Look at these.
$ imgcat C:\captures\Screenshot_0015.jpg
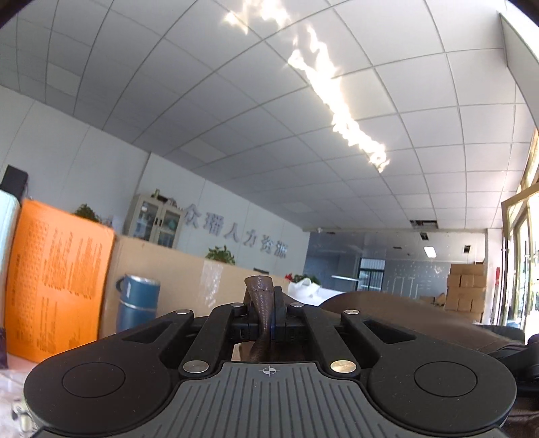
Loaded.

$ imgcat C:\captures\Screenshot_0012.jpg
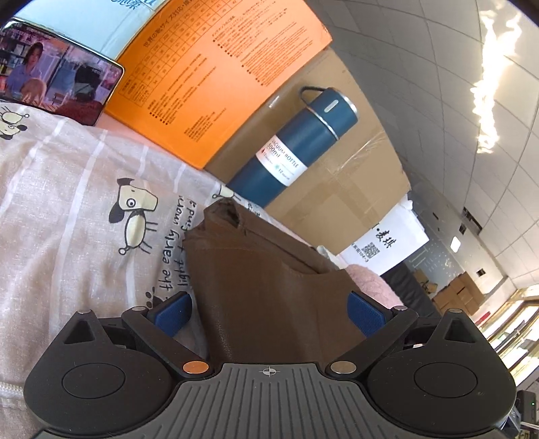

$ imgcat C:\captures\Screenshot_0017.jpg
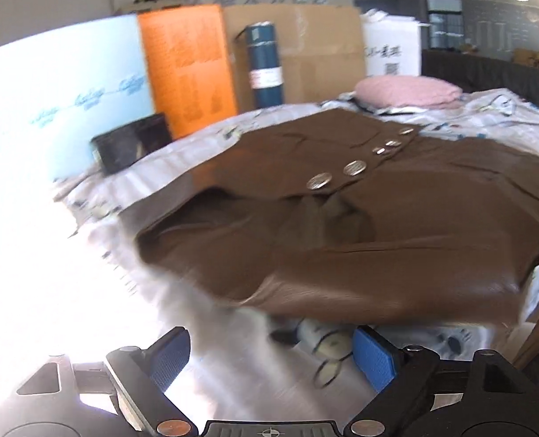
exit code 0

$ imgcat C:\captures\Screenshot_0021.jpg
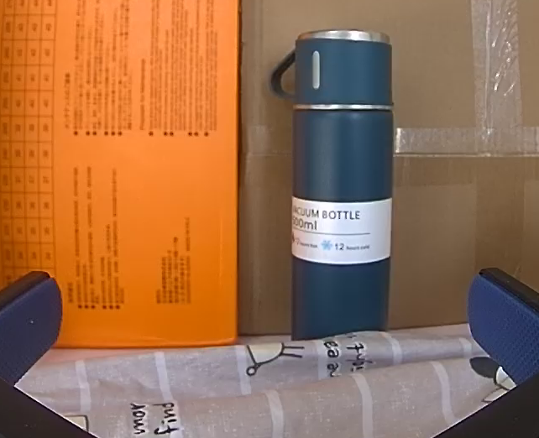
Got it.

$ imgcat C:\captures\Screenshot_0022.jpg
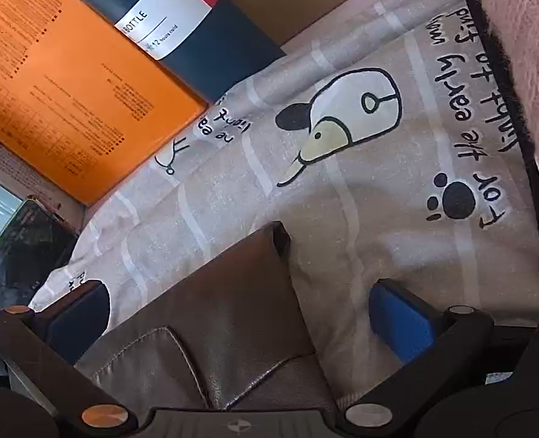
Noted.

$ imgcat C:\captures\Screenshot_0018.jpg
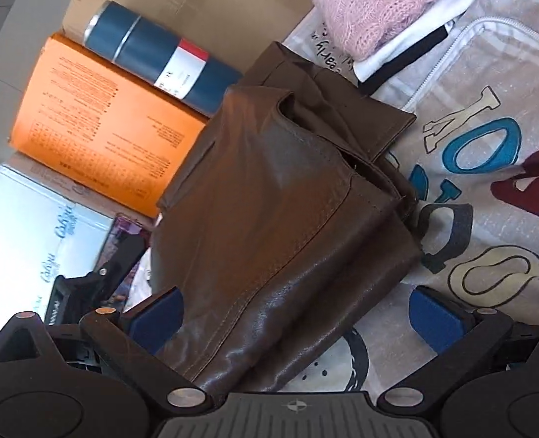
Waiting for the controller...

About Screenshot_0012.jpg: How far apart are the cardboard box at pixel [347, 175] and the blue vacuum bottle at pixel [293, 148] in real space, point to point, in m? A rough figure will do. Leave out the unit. 0.2
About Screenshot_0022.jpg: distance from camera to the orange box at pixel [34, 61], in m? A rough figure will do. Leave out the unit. 0.3
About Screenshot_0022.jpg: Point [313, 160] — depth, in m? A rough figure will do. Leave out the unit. 0.2
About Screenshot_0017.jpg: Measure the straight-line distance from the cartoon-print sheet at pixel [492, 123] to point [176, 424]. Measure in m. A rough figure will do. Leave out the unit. 0.6
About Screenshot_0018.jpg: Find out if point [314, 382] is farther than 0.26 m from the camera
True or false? False
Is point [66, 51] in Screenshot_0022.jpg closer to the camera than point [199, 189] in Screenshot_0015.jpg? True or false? True
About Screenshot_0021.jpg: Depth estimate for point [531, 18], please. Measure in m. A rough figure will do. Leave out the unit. 0.5
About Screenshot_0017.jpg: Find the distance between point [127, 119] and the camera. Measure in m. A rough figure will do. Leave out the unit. 0.5
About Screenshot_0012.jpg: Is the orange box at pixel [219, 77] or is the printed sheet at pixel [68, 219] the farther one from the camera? orange box
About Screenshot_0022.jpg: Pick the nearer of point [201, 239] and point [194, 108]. point [201, 239]
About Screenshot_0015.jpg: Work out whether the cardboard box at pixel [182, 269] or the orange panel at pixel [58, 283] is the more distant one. cardboard box
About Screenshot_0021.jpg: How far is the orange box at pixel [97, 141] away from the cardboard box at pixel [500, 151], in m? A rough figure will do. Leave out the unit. 0.3
